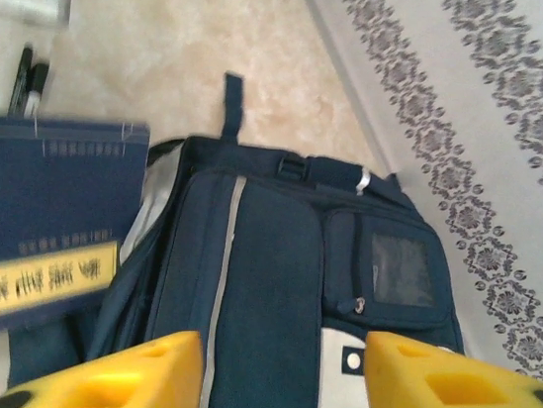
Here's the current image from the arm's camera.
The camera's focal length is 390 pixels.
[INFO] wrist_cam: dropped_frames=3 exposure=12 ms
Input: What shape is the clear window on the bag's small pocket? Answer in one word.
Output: Rectangular
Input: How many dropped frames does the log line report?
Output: The log line reports 3 dropped frames.
Input: whats closer to the camera the student bag at (272, 260) or the spot at pixel (227, 0)
Output: The student bag at (272, 260)
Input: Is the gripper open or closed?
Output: The gripper is open, with a gap between its two fingers.
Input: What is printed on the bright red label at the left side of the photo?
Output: The label at the left is yellow, not red, and its dark printed text is too blurry to read.
